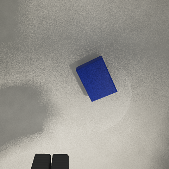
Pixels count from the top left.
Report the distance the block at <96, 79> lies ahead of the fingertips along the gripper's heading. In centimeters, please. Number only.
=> 2.9
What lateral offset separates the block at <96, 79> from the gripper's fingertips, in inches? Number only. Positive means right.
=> +1.3
